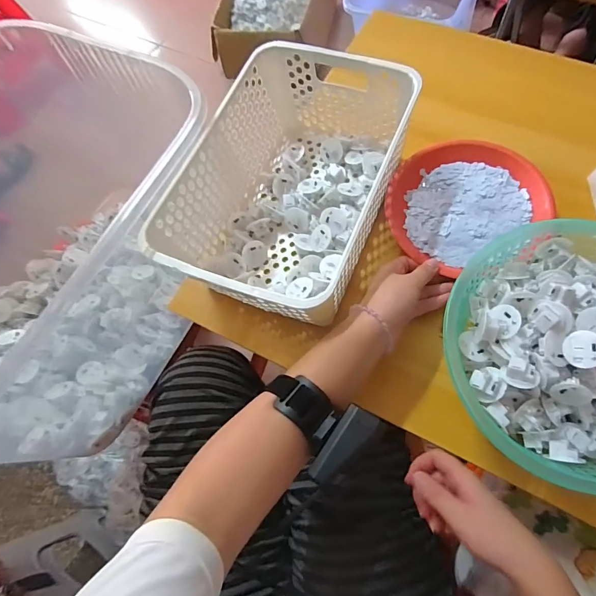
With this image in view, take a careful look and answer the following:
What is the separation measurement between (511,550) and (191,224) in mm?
444

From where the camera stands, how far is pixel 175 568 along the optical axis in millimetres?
247

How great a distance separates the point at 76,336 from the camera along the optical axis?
581 mm

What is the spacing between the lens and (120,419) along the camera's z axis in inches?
21.23

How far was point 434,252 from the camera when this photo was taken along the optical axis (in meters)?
0.445

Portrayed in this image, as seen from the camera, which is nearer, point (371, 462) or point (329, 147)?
point (371, 462)

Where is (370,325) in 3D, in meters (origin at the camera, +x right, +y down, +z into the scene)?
(0.069, 0.026, 0.357)

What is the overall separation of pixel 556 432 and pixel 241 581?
14.64 inches

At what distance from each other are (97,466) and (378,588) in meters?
0.703

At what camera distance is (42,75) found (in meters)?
1.383

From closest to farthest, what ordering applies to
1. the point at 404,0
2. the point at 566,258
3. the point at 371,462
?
the point at 566,258, the point at 371,462, the point at 404,0

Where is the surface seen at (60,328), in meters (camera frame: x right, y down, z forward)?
(-0.308, 0.041, 0.568)

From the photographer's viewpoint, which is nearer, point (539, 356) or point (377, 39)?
point (539, 356)

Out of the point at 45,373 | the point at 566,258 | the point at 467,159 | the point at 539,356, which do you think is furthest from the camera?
the point at 45,373

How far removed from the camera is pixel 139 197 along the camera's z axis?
0.401 m

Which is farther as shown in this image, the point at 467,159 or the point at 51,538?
the point at 51,538

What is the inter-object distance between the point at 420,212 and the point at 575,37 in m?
1.073

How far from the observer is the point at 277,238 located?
520 mm

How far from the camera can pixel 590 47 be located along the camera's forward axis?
3.224 feet

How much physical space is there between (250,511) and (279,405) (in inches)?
3.15

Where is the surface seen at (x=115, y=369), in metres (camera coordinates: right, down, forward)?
(-0.242, 0.098, 0.573)

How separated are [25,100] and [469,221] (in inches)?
59.75

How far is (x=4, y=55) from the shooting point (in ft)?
4.302
